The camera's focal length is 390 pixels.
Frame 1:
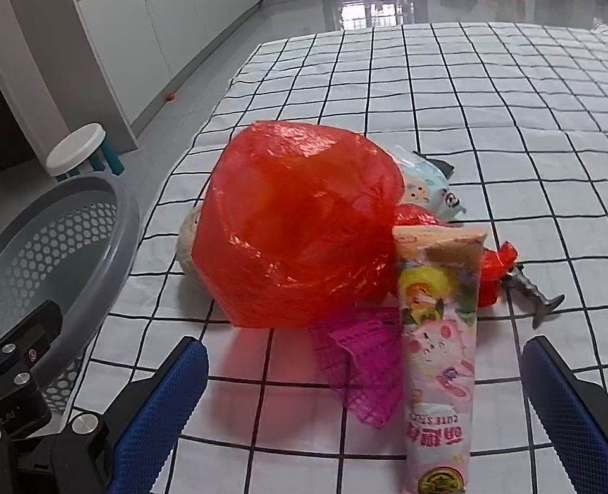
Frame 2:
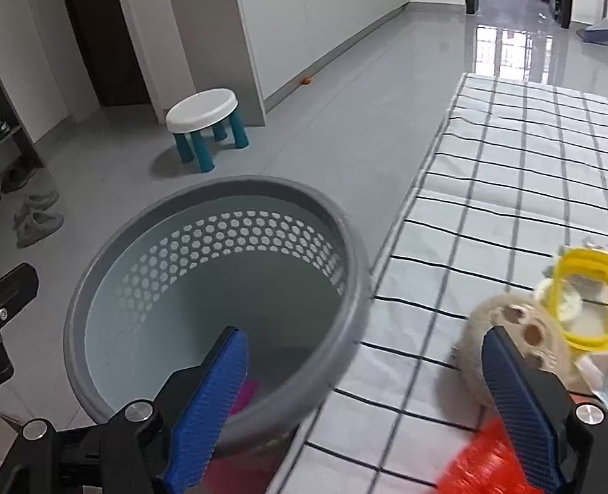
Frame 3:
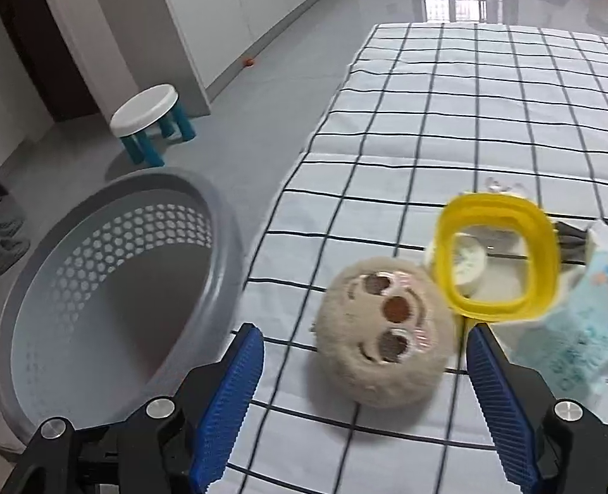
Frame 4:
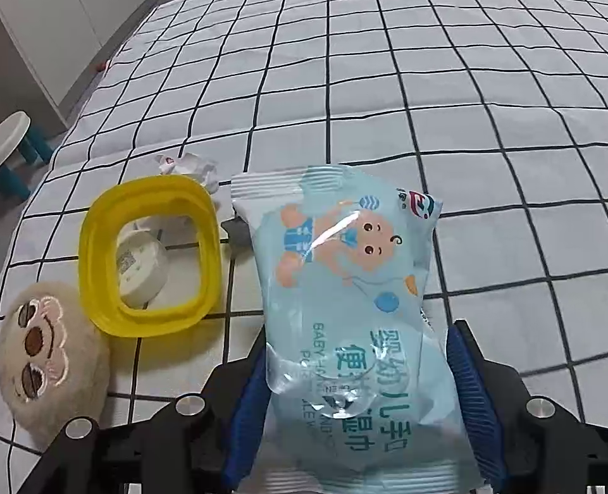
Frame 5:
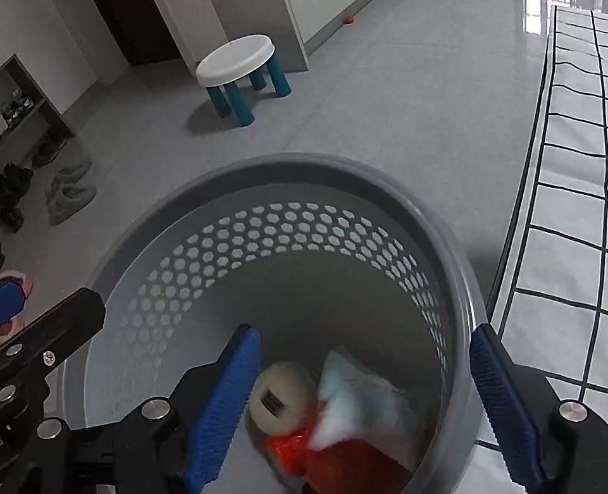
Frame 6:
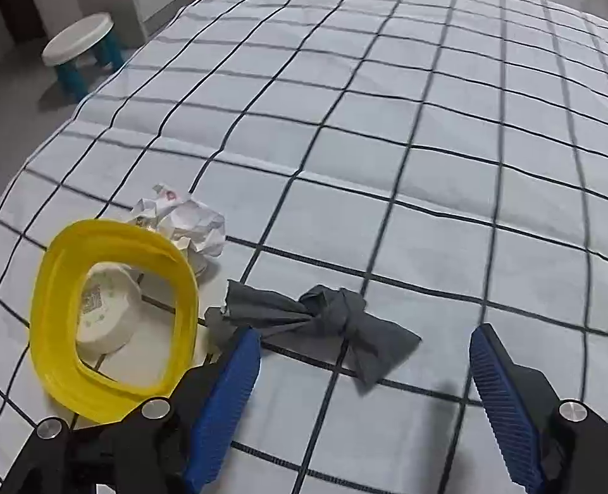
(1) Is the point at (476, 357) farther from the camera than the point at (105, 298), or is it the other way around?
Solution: The point at (105, 298).
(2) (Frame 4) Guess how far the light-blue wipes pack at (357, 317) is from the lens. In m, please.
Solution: ~0.096 m.
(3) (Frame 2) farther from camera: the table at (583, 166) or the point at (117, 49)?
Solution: The point at (117, 49).
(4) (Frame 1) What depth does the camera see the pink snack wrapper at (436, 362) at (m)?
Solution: ~0.146 m.
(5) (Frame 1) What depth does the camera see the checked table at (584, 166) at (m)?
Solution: ~0.255 m.
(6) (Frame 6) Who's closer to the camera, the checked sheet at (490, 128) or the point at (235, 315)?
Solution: The point at (235, 315).
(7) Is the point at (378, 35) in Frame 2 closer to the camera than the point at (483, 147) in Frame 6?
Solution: No.
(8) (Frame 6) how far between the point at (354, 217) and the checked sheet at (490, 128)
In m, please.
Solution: ~0.098 m.
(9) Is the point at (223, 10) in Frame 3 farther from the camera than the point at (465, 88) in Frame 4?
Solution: Yes.
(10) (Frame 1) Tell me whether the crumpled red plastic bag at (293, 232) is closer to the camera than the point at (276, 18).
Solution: Yes.
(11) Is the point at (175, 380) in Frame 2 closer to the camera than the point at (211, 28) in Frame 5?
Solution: Yes.
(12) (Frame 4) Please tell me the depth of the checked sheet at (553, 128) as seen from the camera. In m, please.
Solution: ~0.184 m.
